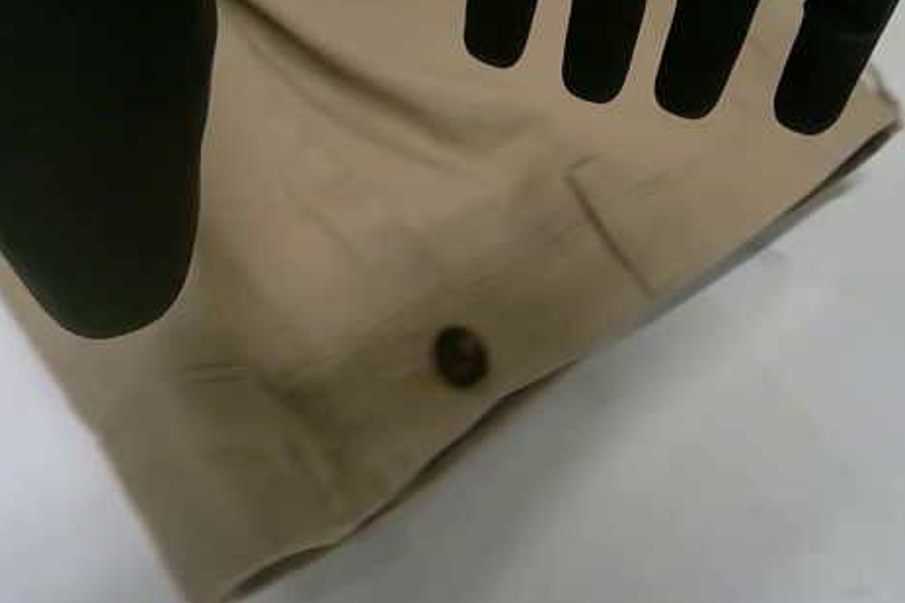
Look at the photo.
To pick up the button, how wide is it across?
2 cm
